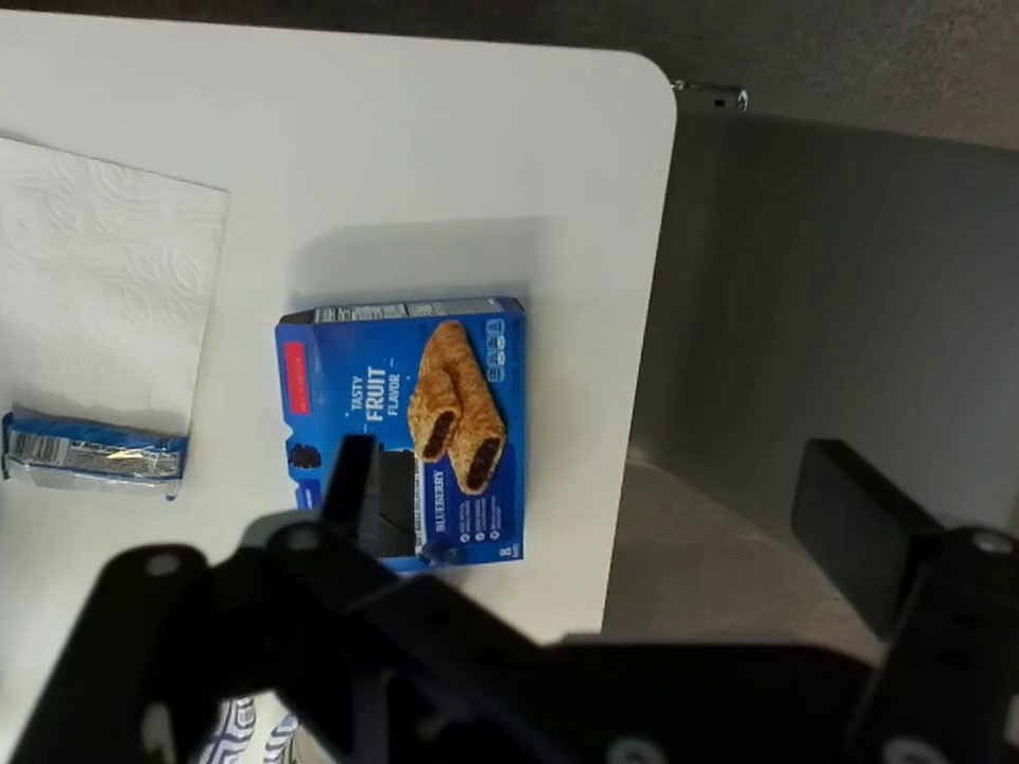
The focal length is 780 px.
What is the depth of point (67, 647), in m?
0.09
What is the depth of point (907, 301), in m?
0.65
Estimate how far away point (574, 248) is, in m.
0.56
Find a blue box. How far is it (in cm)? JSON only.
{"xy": [349, 348], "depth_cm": 51.8}
